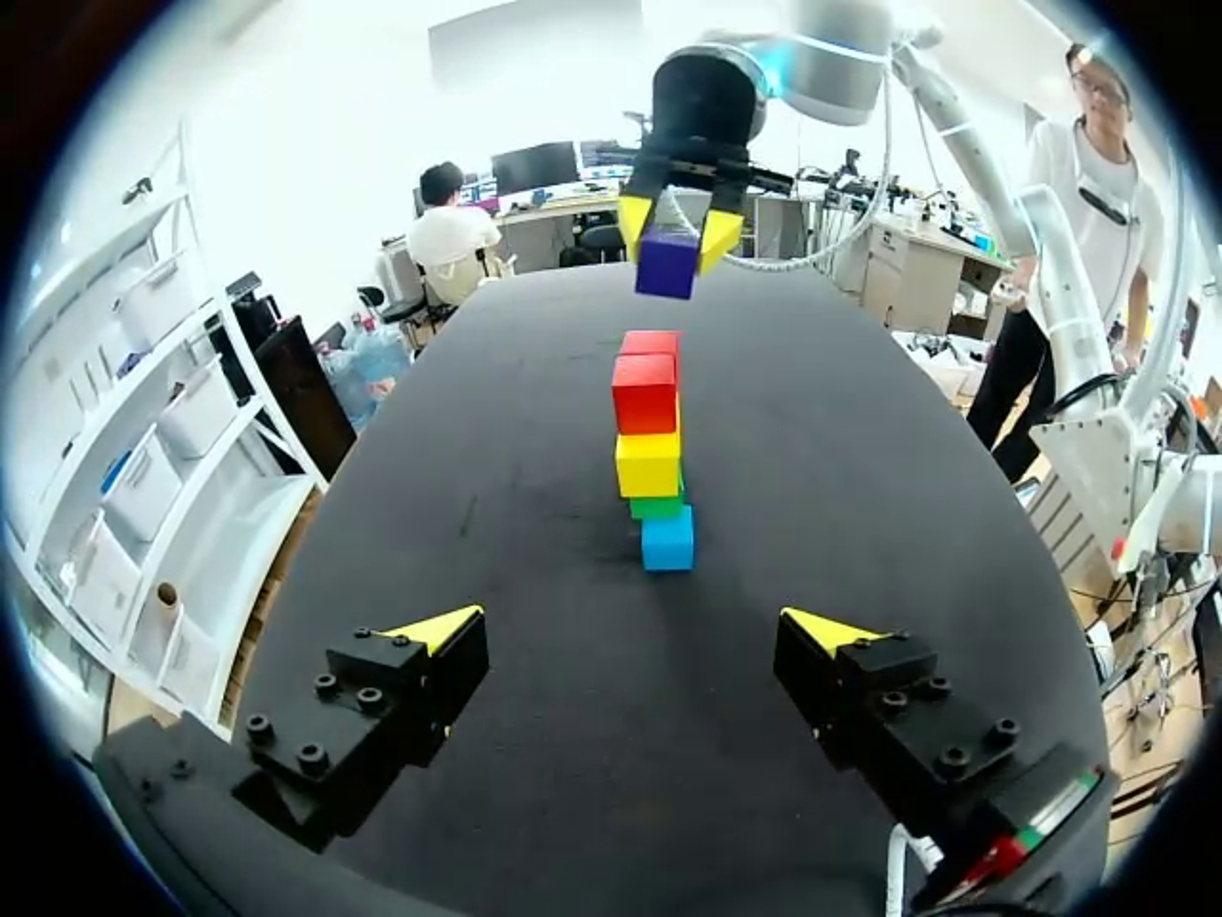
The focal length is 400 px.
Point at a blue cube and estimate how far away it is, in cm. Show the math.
Location: (669, 539)
Edges: (642, 538), (694, 538)
Span in pixels = 694 - 642 = 52 px
Actual span ≈ 3.0 cm
Distance = focal length × actual span / span in pixels = 400 × 3.0 / 52 = 23.1 cm
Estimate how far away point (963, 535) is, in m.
0.233
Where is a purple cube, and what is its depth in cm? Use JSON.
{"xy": [669, 256], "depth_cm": 18.6}
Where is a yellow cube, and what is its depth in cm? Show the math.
Location: (646, 459)
Edges: (617, 466), (678, 463)
Span in pixels = √((678 - 617)² + (466 - 463)²) = 61 px
Actual span ≈ 3.0 cm
Distance = focal length × actual span / span in pixels = 400 × 3.0 / 61 = 19.7 cm
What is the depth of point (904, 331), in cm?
163.3
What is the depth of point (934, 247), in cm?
128.4
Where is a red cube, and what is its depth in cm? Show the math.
Location: (642, 383)
Edges: (645, 356), (645, 434)
Span in pixels = 434 - 356 = 78 px
Actual span ≈ 4.0 cm
Distance = focal length × actual span / span in pixels = 400 × 4.0 / 78 = 20.5 cm
